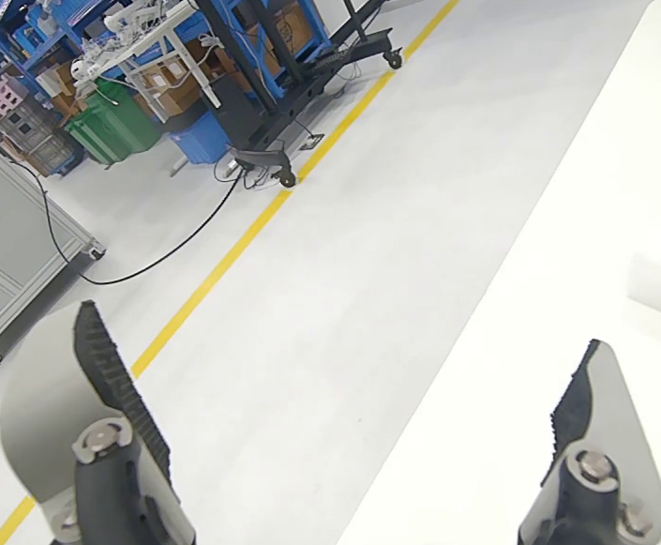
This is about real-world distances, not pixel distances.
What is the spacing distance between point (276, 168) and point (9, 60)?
12.150ft

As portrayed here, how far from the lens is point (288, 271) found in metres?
1.68

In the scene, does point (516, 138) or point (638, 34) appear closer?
point (638, 34)

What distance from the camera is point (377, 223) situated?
1616 mm

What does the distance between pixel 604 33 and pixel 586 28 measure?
0.11 metres

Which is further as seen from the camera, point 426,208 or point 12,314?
point 12,314

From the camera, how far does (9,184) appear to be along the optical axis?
244.2cm

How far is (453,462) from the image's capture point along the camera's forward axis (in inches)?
11.24

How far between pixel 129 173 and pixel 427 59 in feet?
8.66

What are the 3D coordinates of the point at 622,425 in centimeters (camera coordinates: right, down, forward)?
(6.0, 3.1, 8.6)

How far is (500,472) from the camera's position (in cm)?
26.8

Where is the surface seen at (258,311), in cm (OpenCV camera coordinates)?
(-25.6, 14.1, 160.2)

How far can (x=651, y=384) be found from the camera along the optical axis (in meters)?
0.26

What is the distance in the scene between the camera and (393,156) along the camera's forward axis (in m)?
1.89

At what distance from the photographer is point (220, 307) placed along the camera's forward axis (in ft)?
5.74

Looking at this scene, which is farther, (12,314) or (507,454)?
(12,314)

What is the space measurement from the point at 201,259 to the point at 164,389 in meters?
0.73

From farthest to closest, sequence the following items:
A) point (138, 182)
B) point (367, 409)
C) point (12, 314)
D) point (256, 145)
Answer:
point (138, 182), point (12, 314), point (256, 145), point (367, 409)

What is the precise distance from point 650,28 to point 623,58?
6.7cm

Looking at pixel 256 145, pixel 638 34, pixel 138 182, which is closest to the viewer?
pixel 638 34

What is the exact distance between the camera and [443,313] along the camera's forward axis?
1183 millimetres

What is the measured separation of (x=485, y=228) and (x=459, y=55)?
4.292ft

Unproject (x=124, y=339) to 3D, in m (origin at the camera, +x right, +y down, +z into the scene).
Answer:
(-0.892, 0.287, 1.948)
